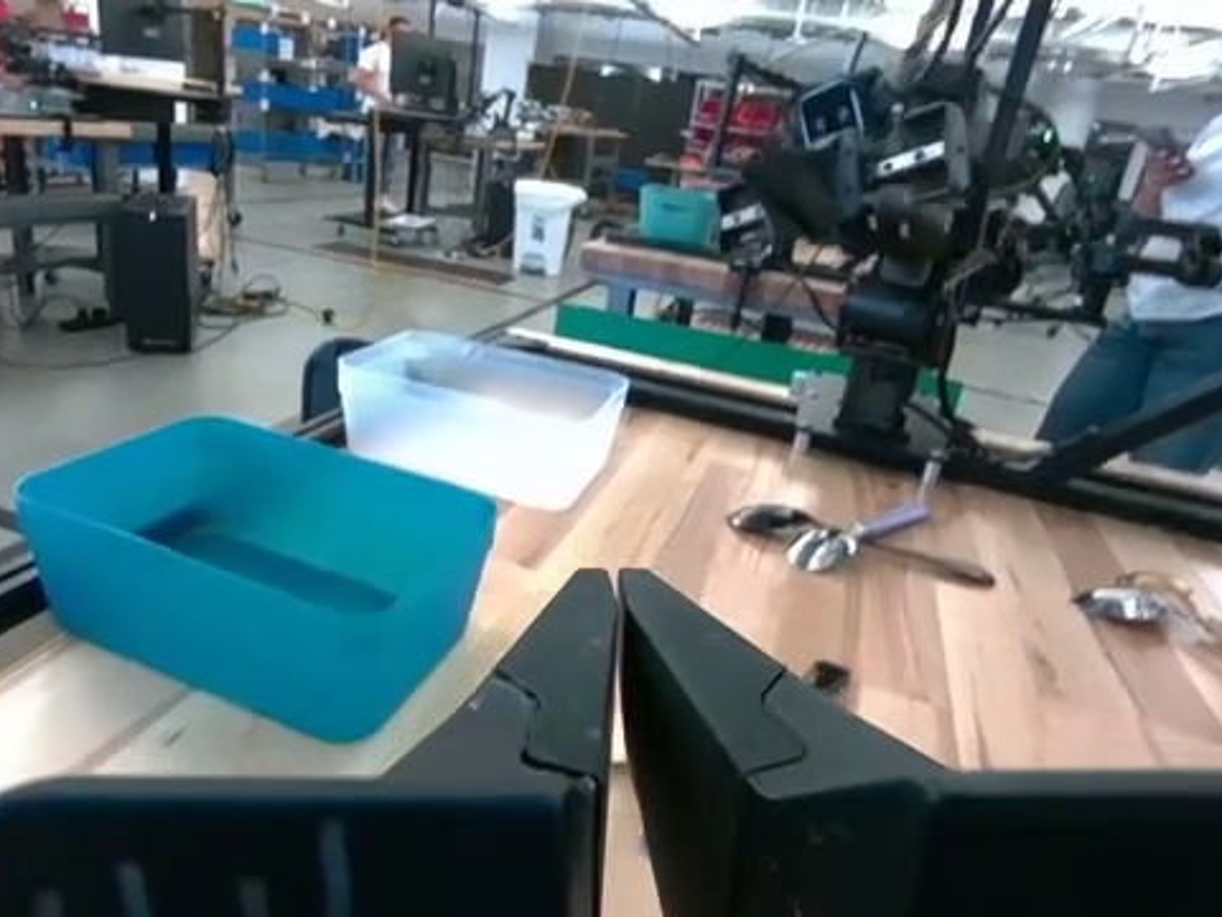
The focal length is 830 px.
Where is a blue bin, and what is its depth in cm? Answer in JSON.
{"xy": [240, 582], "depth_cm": 31.1}
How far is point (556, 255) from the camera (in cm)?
484.0
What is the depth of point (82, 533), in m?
0.335
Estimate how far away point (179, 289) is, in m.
3.347
